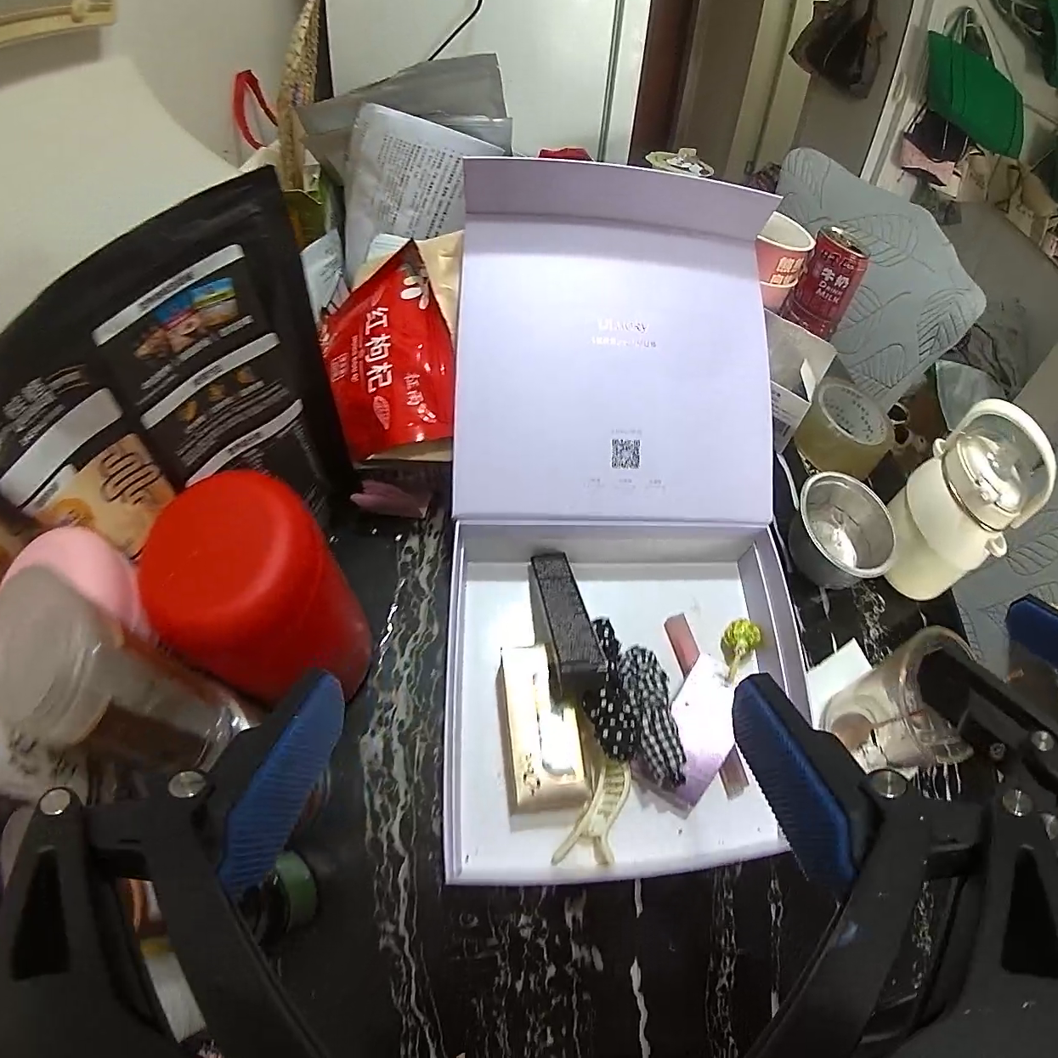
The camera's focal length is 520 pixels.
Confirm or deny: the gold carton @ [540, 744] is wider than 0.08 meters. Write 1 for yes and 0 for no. 0
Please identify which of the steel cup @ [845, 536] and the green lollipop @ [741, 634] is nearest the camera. the green lollipop
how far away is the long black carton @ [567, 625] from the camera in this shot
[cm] 30 centimeters
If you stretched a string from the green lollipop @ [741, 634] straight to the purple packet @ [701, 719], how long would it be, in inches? 3 inches
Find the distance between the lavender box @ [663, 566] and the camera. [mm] 385 millimeters
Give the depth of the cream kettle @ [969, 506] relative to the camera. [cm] 28 centimeters
